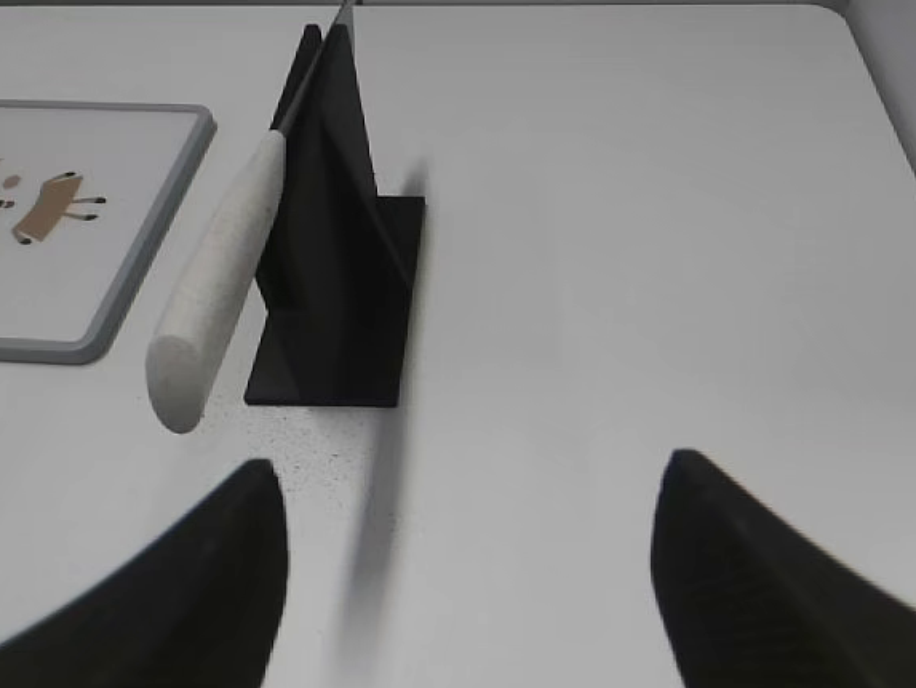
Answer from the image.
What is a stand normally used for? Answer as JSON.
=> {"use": "holding something up"}
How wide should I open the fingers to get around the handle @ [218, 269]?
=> 2.1 centimetres.
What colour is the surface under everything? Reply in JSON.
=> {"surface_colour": "white"}
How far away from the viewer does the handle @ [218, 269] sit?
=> 25.2 centimetres.
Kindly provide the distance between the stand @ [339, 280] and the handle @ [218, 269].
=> 13.9 centimetres.
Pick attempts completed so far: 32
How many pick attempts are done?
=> 32 pick attempts
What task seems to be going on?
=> The gripper seems to be reaching toward a white-handled object resting on a black stand.
